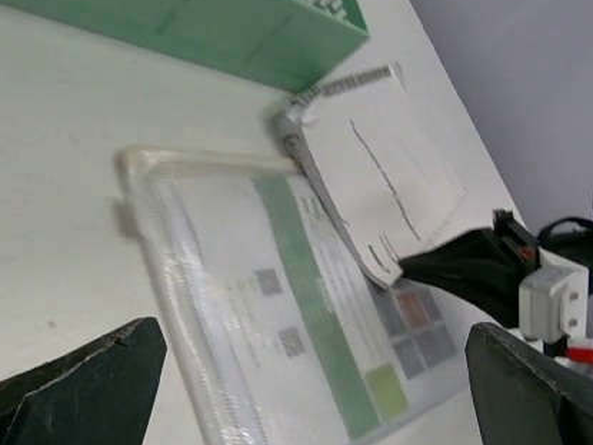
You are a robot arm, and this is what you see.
Query: Looking at this photo, what's the depth of the booklet at [386, 179] (cm)?
Result: 54.7cm
Query: How far away along the pointing direction is the pouch at [272, 336] from the gripper fingertips (cm)?
Result: 12.4cm
Query: Does the booklet at [386, 179] appear on the left or right relative to the tool tip?
Result: right
Query: How far must I translate sideways so my jaws align with the pouch at [272, 336] (cm)?
Result: left: 3.6cm
